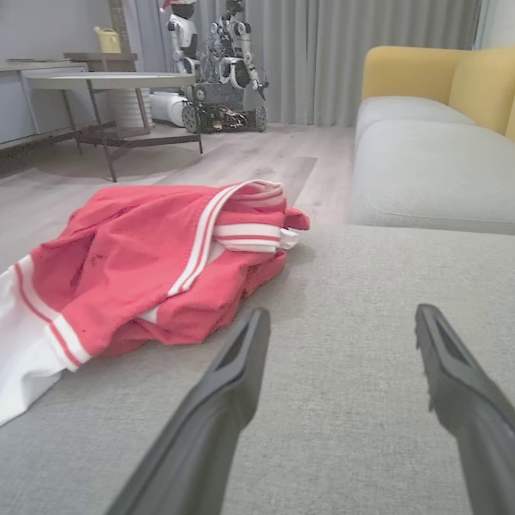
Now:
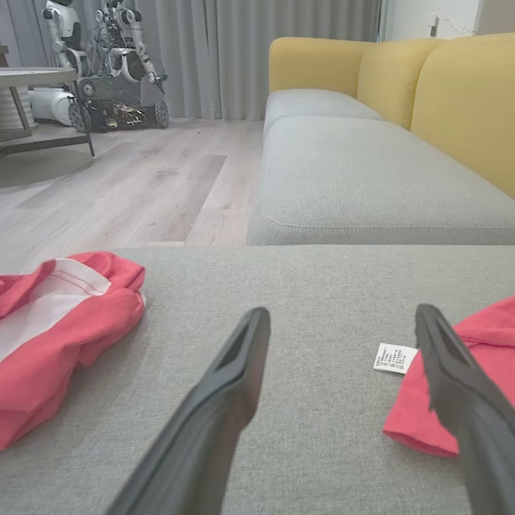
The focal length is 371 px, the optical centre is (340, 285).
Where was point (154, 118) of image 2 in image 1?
[254, 122]
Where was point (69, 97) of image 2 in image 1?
[184, 100]
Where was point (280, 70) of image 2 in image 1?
[374, 78]
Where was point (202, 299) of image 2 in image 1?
[328, 259]
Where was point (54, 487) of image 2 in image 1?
hidden
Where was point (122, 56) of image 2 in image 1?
[231, 65]
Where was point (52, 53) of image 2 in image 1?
[171, 61]
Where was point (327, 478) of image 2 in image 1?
hidden
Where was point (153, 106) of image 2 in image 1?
[254, 111]
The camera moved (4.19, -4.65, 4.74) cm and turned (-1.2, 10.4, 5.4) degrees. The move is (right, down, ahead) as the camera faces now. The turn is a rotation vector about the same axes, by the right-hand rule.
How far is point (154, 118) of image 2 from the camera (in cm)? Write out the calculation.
In image 1: (254, 122)
Lens distortion: small
With the camera's turn undone = (254, 122) rotated by (1.2, -10.4, -5.4) degrees = (161, 114)
Parallax in x = 161 - 154 = 7 px, too small to triangulate
Estimated depth ≈ 288.3 cm
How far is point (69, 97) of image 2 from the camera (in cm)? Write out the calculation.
In image 1: (184, 100)
Lens distortion: too large to triangulate
Estimated depth ≈ 260.4 cm
